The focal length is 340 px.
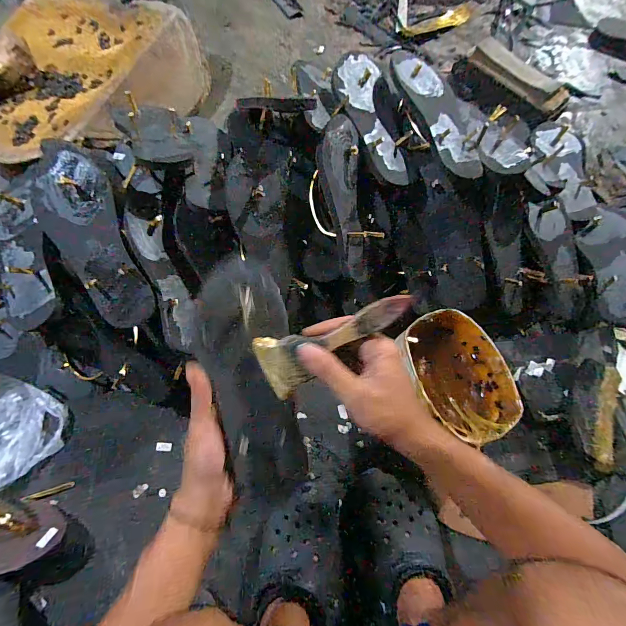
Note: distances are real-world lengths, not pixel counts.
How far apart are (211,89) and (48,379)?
2.162 feet

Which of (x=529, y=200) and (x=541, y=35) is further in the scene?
(x=541, y=35)

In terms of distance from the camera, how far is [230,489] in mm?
320

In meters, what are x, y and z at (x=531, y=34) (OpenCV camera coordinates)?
(0.518, -0.662, 0.818)

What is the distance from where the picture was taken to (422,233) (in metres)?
0.54

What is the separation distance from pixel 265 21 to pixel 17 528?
1091 mm

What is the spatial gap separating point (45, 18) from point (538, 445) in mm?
1301

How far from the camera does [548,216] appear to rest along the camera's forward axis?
56.8 centimetres

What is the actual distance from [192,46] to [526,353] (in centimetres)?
87.2

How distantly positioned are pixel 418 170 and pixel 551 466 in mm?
504

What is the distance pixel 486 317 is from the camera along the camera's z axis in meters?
0.58

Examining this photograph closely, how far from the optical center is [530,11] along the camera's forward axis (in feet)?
2.72

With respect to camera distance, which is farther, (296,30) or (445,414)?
(296,30)

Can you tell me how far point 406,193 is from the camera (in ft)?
1.70

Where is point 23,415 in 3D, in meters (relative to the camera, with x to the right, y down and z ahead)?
(-0.464, 0.164, 0.553)

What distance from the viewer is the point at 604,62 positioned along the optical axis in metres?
0.79

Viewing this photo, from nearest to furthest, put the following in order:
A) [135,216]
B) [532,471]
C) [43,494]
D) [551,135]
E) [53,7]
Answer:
1. [135,216]
2. [43,494]
3. [532,471]
4. [551,135]
5. [53,7]

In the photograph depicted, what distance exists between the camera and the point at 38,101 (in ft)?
2.32

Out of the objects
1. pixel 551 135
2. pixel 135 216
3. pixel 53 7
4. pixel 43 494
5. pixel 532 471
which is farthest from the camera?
pixel 53 7

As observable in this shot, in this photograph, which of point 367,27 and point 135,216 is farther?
point 367,27

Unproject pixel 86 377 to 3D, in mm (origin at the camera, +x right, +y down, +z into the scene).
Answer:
(-371, 105, 564)

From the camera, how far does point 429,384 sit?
565 mm

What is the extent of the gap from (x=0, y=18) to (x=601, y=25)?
1454 millimetres
